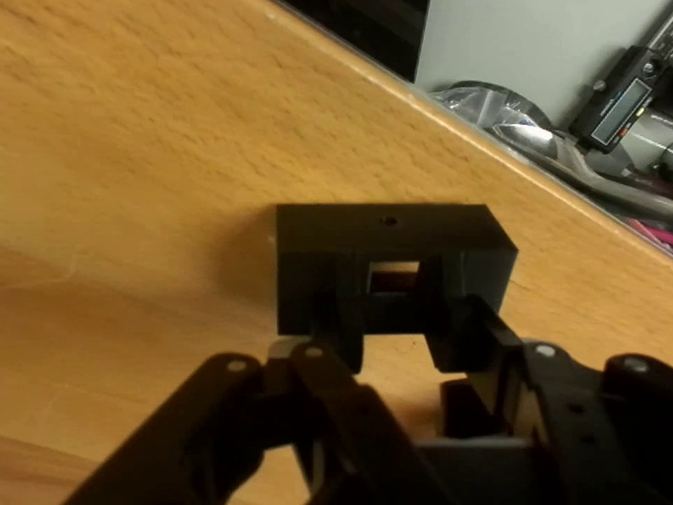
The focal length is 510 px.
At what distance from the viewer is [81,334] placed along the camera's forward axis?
19.6cm

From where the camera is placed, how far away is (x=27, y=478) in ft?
0.768

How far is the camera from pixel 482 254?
16.4 cm

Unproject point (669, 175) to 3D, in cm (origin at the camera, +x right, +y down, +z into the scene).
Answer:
(23.2, -5.4, 37.7)

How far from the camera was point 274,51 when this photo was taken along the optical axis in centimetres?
15.5

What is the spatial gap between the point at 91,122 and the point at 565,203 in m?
0.170

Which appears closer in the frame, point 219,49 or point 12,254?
point 219,49

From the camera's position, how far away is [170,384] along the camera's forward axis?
0.216 m

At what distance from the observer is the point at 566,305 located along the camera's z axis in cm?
22.8

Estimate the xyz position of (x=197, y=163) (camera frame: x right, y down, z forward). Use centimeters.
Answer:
(-4.7, -3.0, 16.9)

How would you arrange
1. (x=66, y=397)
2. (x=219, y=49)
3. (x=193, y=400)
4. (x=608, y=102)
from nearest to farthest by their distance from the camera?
(x=193, y=400) → (x=219, y=49) → (x=66, y=397) → (x=608, y=102)

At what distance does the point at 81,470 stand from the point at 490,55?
319 millimetres

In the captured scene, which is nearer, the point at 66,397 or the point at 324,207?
the point at 324,207

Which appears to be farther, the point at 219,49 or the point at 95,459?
the point at 95,459

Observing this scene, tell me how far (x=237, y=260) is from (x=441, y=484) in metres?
0.129

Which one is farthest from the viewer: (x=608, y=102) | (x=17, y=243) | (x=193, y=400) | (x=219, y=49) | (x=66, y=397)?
(x=608, y=102)

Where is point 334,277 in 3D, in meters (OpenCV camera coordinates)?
(-0.001, 0.008, 0.161)

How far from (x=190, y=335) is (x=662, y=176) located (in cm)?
34.6

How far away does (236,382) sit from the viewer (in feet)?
0.360

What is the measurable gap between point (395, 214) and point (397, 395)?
0.099 metres

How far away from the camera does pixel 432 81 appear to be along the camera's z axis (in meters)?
0.319

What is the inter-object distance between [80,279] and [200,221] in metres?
0.051

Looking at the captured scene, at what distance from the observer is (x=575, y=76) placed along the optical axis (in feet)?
1.092
